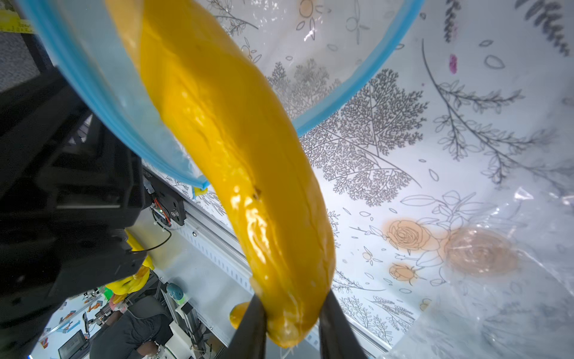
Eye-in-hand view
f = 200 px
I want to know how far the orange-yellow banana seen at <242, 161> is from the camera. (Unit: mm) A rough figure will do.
61 mm
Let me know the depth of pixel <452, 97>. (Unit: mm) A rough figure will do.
110 mm
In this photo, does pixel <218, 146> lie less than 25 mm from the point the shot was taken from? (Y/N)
N
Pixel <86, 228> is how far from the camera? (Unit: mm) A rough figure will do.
101 mm
